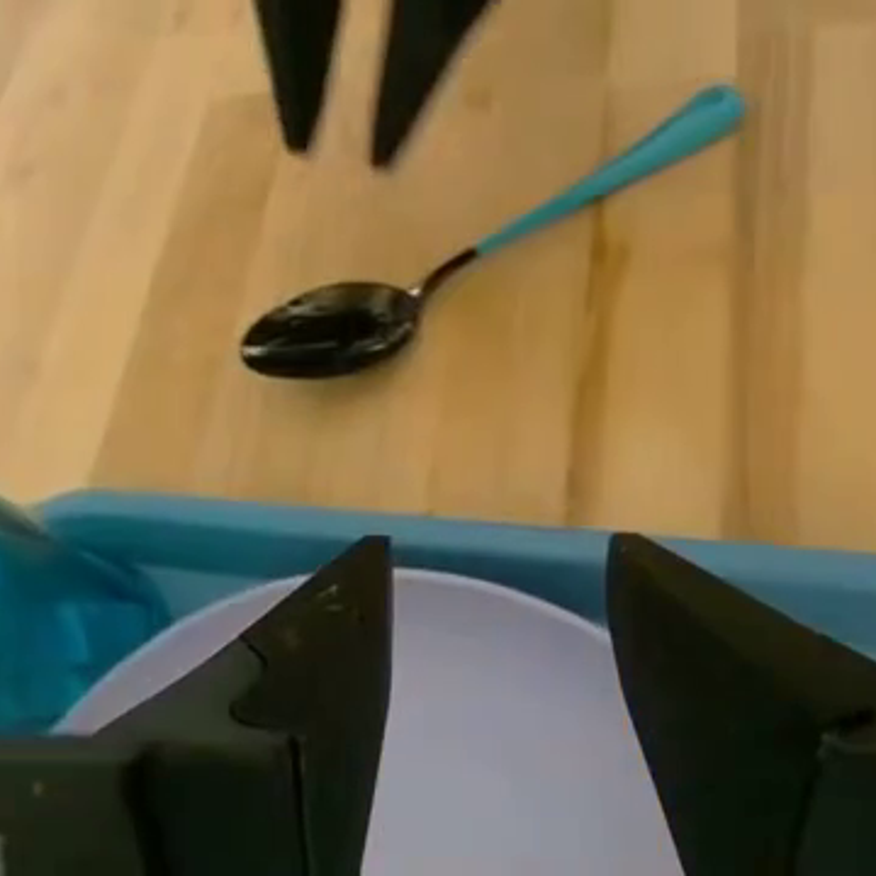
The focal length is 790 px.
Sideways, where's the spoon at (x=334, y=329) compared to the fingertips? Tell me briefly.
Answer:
Approximately 0.045m to the left.
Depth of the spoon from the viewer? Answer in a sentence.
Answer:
That's 0.281m.
